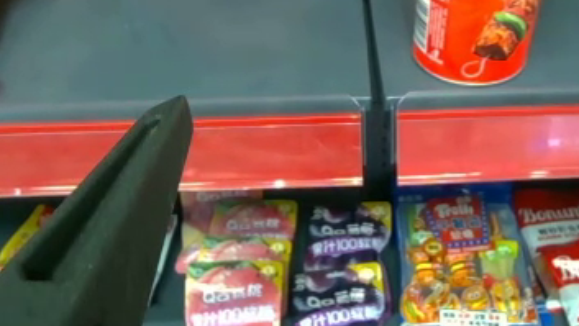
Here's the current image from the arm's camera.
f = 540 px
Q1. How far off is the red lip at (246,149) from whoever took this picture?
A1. 11.1 inches.

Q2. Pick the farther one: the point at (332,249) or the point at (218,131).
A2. The point at (332,249).

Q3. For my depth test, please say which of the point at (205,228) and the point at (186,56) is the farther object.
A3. The point at (205,228).

